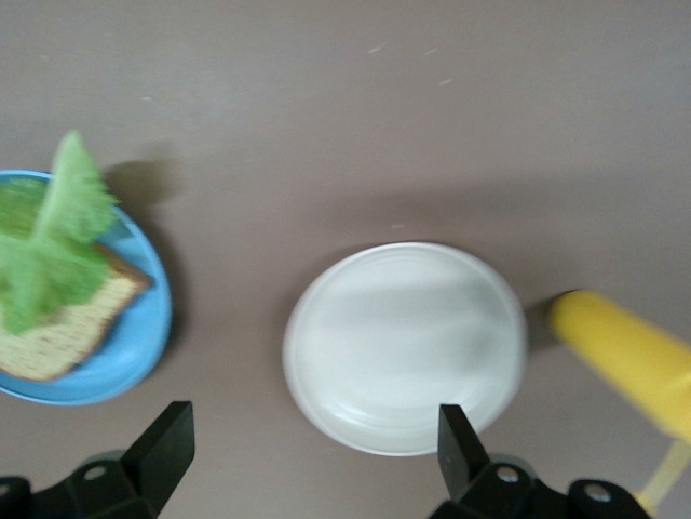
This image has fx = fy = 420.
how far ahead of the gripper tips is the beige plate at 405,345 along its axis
It's 19.3 cm.

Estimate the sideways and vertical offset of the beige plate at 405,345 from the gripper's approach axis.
It's 6.2 cm right and 3.5 cm down in the gripper's frame.

